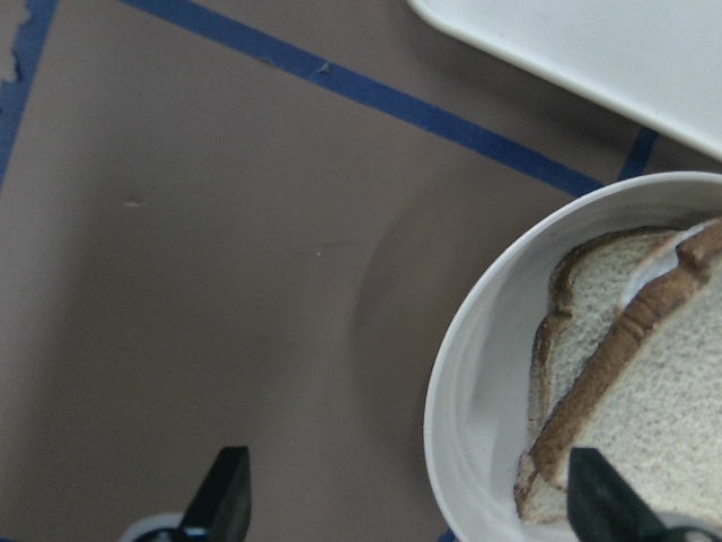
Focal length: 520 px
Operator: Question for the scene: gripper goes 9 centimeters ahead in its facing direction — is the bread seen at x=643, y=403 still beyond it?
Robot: no
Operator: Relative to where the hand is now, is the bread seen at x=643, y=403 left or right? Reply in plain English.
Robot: My answer: right.
